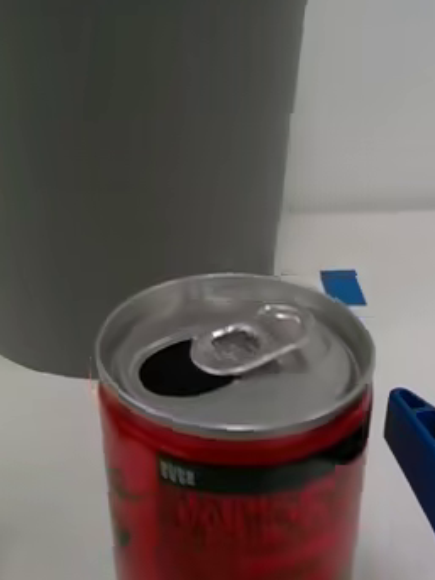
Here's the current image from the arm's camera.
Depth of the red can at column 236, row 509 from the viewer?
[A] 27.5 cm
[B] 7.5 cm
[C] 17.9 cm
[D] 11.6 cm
D
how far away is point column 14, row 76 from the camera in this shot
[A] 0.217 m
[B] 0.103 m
A
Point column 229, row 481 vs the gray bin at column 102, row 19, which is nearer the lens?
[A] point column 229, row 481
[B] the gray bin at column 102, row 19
A
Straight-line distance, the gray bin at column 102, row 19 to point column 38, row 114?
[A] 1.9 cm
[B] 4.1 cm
B
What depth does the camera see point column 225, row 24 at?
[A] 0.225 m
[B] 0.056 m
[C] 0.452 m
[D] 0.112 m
A
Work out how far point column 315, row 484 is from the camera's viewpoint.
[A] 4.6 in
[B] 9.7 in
A
